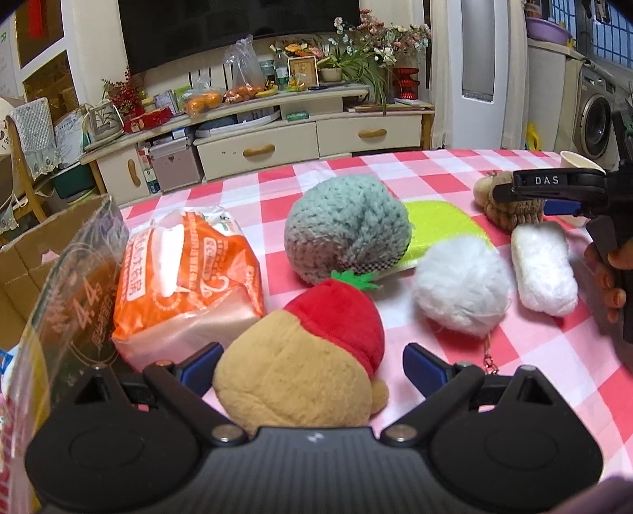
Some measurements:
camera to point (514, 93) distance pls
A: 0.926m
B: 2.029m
A
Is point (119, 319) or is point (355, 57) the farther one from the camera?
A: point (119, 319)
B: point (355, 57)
B
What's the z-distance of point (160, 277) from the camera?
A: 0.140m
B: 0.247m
A
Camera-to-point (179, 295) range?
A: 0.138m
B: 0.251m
A
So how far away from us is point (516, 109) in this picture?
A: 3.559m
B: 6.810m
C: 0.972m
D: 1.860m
C
